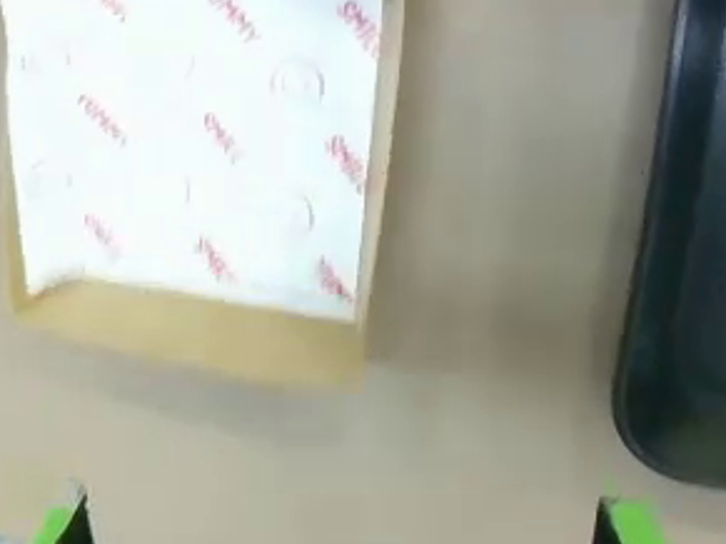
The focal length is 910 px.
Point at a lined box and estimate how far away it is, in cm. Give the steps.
Location: (203, 133)
Endpoints: (8, 123), (388, 161)
Apparent span = sqrt((388 - 8)**2 + (161 - 123)**2) = 382 px
Physical span ~ 12.7 cm
Distance from the camera = focal length * physical span / apparent span = 910 * 12.7 / 382 = 30.3 cm
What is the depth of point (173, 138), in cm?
30.4
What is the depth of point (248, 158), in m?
0.299
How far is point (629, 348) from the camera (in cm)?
25.8
